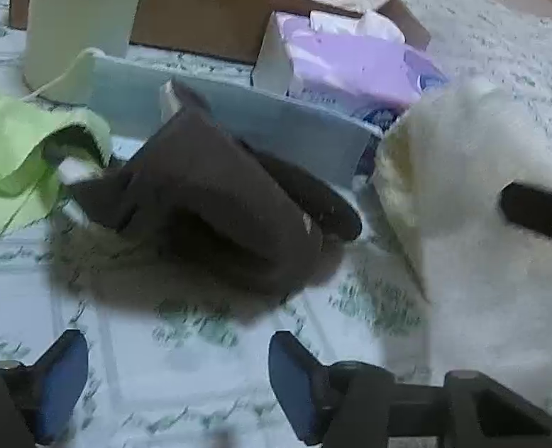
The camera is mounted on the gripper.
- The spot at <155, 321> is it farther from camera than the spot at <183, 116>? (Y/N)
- Y
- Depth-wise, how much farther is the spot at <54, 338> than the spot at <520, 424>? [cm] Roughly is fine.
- 12cm
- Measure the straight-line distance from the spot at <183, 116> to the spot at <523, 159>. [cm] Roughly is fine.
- 14cm
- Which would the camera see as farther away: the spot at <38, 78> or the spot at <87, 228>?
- the spot at <38, 78>
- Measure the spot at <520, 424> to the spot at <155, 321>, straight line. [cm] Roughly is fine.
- 17cm
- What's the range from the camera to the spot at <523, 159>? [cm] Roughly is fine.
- 21cm
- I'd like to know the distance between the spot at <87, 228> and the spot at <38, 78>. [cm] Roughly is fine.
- 12cm
